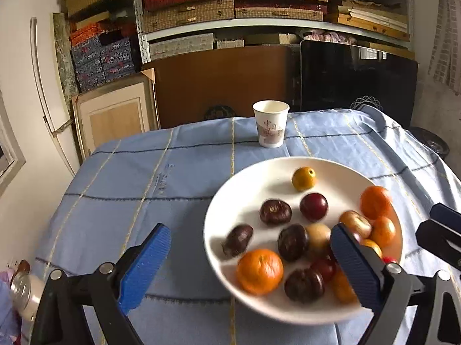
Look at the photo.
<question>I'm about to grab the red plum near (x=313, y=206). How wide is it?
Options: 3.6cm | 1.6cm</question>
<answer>3.6cm</answer>
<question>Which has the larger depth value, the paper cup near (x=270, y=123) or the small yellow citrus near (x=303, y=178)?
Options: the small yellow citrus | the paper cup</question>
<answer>the paper cup</answer>
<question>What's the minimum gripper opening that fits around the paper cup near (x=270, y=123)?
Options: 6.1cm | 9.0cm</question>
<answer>6.1cm</answer>
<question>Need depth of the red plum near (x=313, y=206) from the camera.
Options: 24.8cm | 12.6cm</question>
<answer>24.8cm</answer>
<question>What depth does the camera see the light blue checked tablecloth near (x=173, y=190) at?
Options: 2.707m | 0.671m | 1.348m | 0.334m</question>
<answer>0.334m</answer>
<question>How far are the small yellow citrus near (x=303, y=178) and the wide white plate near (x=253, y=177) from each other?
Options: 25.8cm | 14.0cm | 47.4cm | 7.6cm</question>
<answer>7.6cm</answer>
